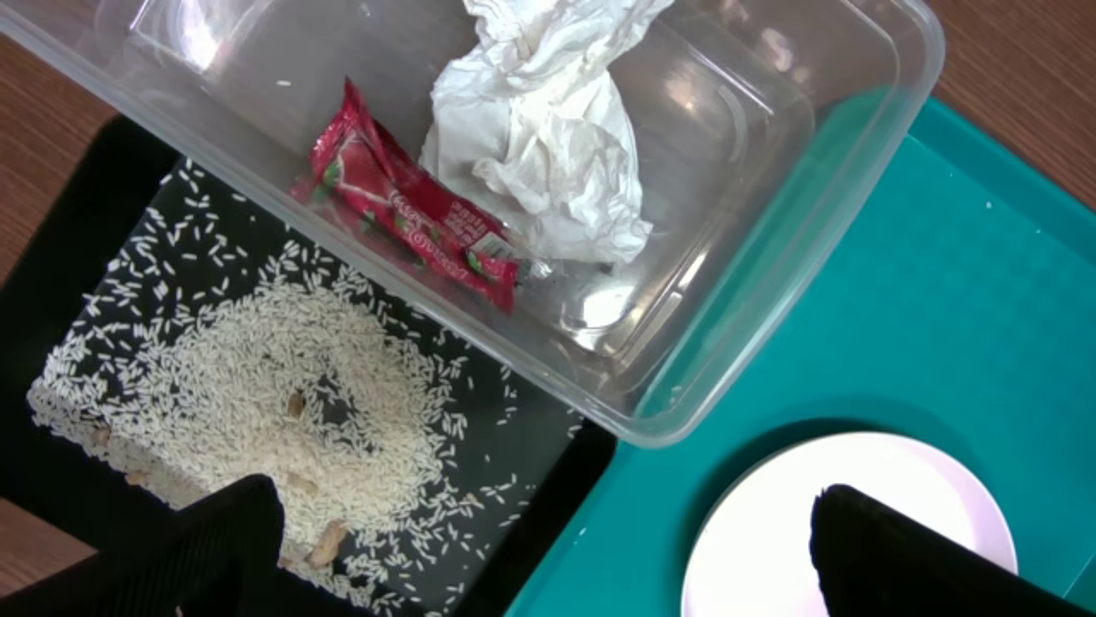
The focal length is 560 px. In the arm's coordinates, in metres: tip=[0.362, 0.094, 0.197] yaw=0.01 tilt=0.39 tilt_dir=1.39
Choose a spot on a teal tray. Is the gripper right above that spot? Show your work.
Teal tray: at (930, 348)
Going straight down, the gripper lands at: (525, 384)
Error right in the picture ≈ 0.230 m
Error up in the picture ≈ -0.001 m
Picture right, in the arm's axes = (cos(yaw), sin(yaw)) = (cos(0.01), sin(0.01)) = (1.000, 0.010)
Picture up, in the arm's axes = (-sin(yaw), cos(yaw)) = (-0.010, 1.000)
Move = error right × picture right + error up × picture up = 0.230 × (1.000, 0.010) + (-0.001) × (-0.010, 1.000) = (0.230, 0.001) m
Target = tip + move = (0.362, 0.094) + (0.230, 0.001) = (0.592, 0.095) m
Distance to move = √(0.230² + 0.001²) = 0.230 m
Lined up (within 0.02 m)? 0.230 ≥ 0.02, so no
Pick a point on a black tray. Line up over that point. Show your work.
Black tray: at (62, 485)
Going straight down, the gripper lands at: (525, 384)
Error right in the picture ≈ -0.236 m
Error up in the picture ≈ -0.074 m
Picture right, in the arm's axes = (cos(yaw), sin(yaw)) = (cos(0.01), sin(0.01)) = (1.000, 0.010)
Picture up, in the arm's axes = (-sin(yaw), cos(yaw)) = (-0.010, 1.000)
Move = error right × picture right + error up × picture up = -0.236 × (1.000, 0.010) + (-0.074) × (-0.010, 1.000) = (-0.235, -0.076) m
Target = tip + move = (0.362, 0.094) + (-0.235, -0.076) = (0.127, 0.018) m
Distance to move = √((-0.235)² + (-0.076)²) = 0.247 m
Already lined up (within 0.02 m)? 0.247 ≥ 0.02, so no
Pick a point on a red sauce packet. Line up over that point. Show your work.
Red sauce packet: at (363, 165)
Going straight down, the gripper lands at: (525, 384)
Error right in the picture ≈ -0.071 m
Error up in the picture ≈ 0.087 m
Picture right, in the arm's axes = (cos(yaw), sin(yaw)) = (cos(0.01), sin(0.01)) = (1.000, 0.010)
Picture up, in the arm's axes = (-sin(yaw), cos(yaw)) = (-0.010, 1.000)
Move = error right × picture right + error up × picture up = -0.071 × (1.000, 0.010) + 0.087 × (-0.010, 1.000) = (-0.072, 0.086) m
Target = tip + move = (0.362, 0.094) + (-0.072, 0.086) = (0.290, 0.180) m
Distance to move = √((-0.072)² + 0.086²) = 0.112 m
Already lined up (within 0.02 m)? 0.112 ≥ 0.02, so no
